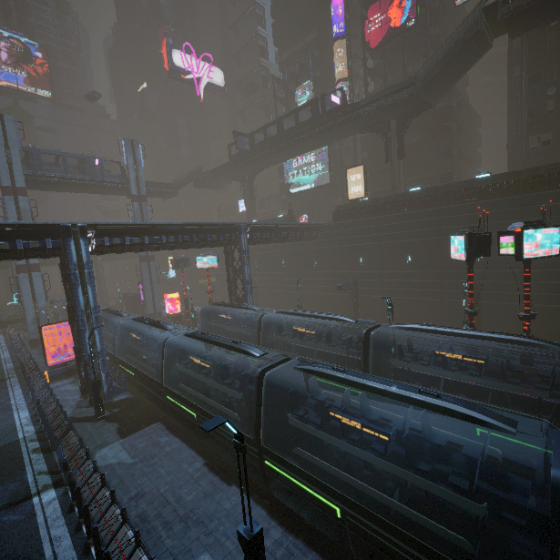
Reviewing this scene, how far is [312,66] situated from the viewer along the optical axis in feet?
158

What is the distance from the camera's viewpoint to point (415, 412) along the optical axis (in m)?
13.5

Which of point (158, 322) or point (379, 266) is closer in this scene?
point (158, 322)

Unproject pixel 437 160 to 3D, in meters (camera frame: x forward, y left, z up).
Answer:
(36.56, -19.65, 14.89)

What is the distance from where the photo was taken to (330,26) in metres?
48.6

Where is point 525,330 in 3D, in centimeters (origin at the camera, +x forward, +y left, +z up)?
(1493, -1250, -255)

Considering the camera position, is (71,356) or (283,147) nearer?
(71,356)

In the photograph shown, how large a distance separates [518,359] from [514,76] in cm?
3277

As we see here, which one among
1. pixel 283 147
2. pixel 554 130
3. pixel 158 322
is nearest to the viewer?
pixel 158 322

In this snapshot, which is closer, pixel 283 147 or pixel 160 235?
pixel 160 235

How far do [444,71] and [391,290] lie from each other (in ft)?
70.3

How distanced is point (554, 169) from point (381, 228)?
13798 mm

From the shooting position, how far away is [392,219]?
30719 mm

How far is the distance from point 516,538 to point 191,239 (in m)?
23.8

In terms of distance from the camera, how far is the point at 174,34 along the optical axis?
79.1m

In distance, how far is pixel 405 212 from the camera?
29.8 m

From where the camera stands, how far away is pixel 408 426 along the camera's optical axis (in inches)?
349

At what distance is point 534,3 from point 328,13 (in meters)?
34.7

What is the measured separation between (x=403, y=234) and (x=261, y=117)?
47.8m

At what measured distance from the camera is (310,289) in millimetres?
39628

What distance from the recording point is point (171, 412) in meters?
16.8

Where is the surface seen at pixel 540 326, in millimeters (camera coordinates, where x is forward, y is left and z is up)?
(23857, -21159, -3779)

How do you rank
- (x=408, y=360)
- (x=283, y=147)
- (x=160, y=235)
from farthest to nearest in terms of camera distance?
(x=283, y=147), (x=160, y=235), (x=408, y=360)
